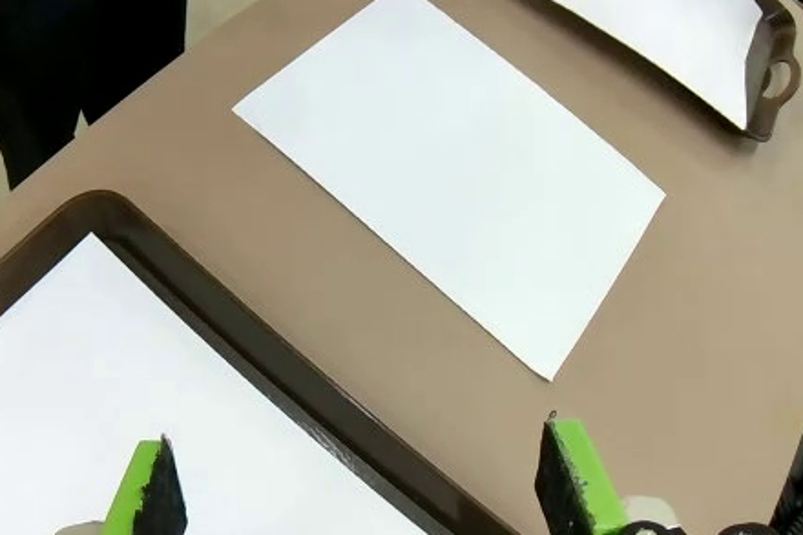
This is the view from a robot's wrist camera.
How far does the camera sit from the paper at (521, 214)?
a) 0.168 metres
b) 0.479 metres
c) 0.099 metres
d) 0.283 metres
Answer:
b) 0.479 metres
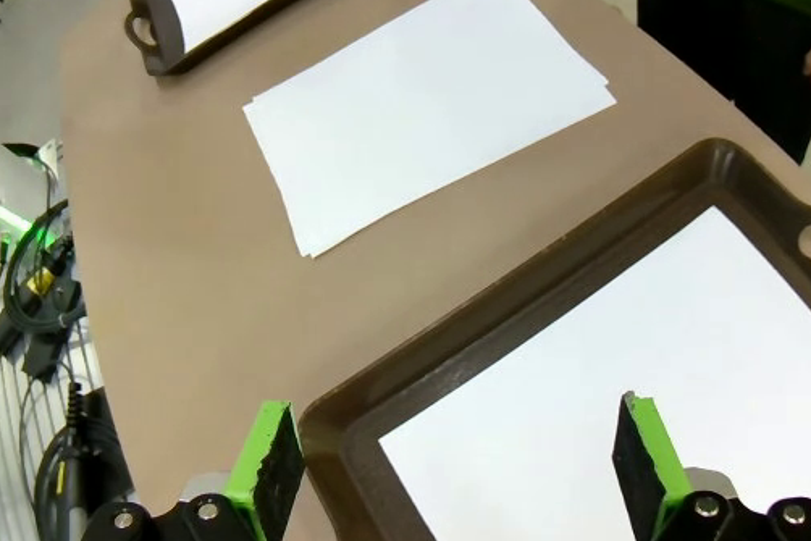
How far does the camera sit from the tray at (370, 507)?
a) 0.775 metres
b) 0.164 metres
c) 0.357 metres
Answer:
c) 0.357 metres
